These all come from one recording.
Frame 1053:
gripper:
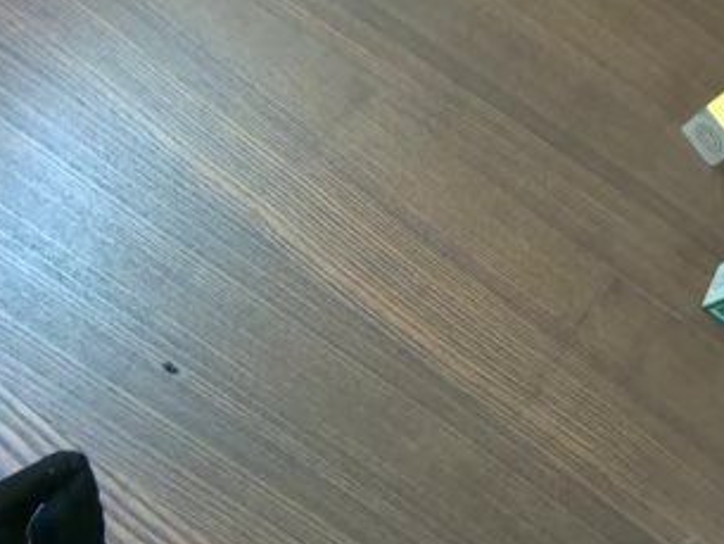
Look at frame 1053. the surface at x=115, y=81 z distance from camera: 39.5cm
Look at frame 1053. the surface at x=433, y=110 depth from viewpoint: 41.5cm
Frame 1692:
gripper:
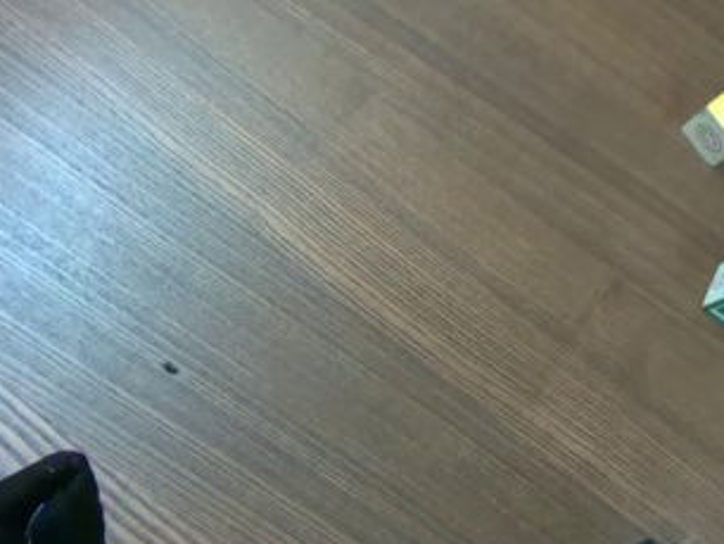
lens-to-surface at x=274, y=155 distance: 39.5cm
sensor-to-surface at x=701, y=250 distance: 41.4cm
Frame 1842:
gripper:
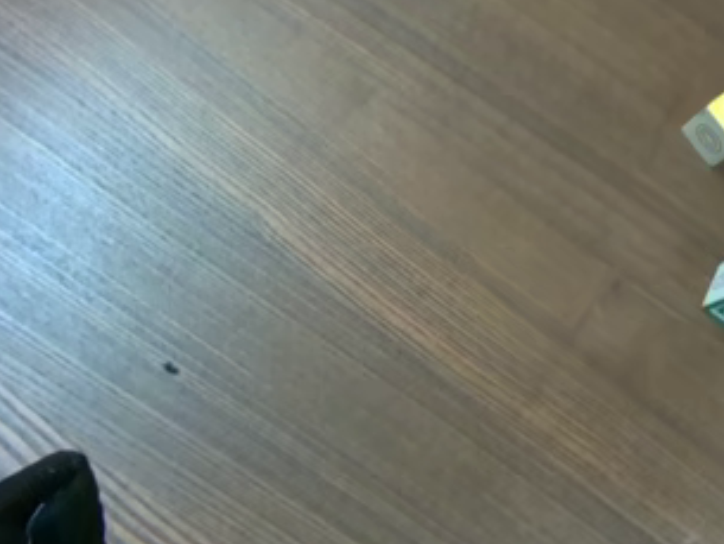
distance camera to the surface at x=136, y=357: 36.0cm
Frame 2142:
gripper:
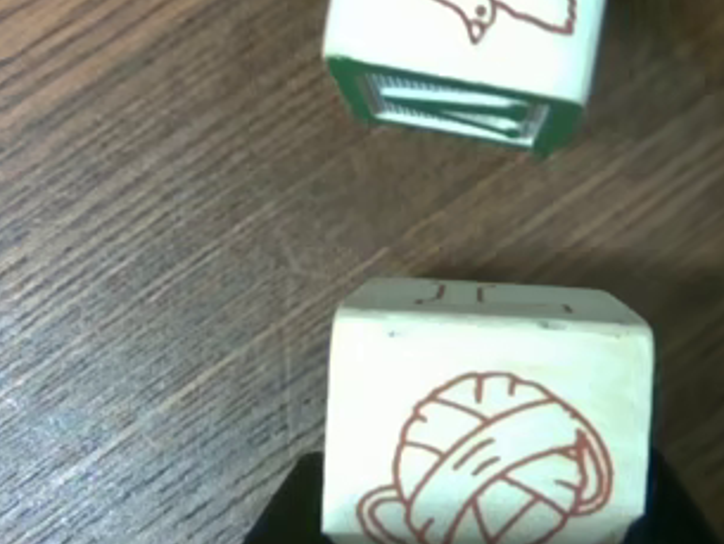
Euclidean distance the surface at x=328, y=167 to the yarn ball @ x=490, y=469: 5.3cm
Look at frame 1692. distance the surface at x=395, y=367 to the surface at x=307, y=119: 13.5cm
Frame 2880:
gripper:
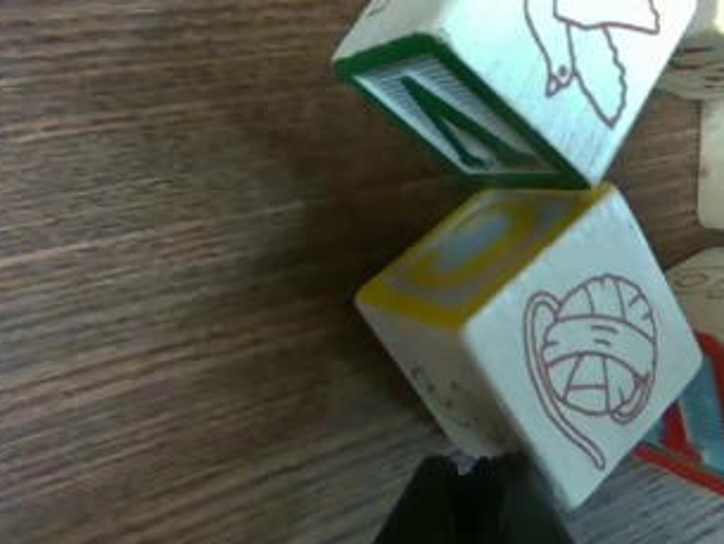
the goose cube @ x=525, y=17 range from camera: 8.3cm
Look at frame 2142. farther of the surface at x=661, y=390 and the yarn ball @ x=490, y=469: the surface at x=661, y=390
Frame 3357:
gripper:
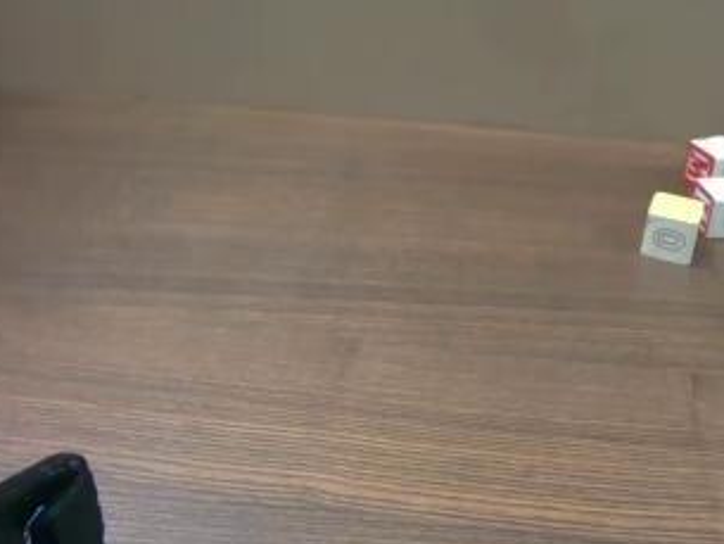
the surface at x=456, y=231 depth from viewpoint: 47.7cm
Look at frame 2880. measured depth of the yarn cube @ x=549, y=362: 9.0cm
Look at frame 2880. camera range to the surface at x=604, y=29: 8.7cm
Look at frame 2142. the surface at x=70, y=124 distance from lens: 11.8cm
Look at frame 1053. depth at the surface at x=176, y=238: 37.7cm
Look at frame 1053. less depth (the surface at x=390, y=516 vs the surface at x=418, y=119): the surface at x=390, y=516
